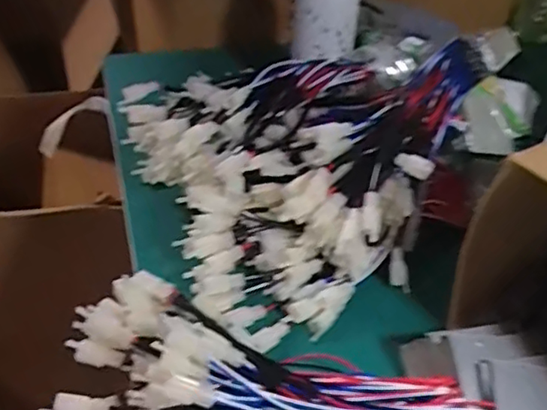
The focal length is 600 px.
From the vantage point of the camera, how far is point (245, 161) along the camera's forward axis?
46.9 cm

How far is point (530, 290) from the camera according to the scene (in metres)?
0.415

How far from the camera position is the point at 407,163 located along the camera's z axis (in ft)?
1.461

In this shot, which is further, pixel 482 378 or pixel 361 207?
pixel 361 207

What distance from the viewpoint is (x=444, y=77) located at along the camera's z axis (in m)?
0.516

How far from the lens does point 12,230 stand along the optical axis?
925 mm

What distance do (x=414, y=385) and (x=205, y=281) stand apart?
166 mm

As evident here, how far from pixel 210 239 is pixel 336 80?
20.7 cm

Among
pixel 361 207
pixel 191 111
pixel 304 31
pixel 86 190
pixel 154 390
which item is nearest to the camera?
pixel 154 390

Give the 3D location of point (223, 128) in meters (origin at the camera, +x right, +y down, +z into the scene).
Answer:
(-0.041, -0.063, 0.494)

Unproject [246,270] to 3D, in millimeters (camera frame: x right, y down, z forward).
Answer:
(-21, 51, 464)

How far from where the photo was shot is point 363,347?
44.7cm

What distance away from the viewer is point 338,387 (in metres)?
0.380

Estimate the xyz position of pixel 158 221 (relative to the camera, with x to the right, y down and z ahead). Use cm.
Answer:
(-10.0, 1.5, 52.9)

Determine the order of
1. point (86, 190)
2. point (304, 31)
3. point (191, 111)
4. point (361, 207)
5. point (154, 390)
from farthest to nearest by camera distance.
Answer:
point (86, 190)
point (304, 31)
point (191, 111)
point (361, 207)
point (154, 390)

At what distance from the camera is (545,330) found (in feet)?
1.349

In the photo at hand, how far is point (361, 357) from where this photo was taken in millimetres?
444

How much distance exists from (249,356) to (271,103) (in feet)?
0.756

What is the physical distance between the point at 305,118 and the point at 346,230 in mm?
145

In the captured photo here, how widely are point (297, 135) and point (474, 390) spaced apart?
0.246 metres

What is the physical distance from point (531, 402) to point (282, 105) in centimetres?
31.0

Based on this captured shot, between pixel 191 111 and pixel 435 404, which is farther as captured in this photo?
pixel 191 111

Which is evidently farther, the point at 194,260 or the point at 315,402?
the point at 194,260
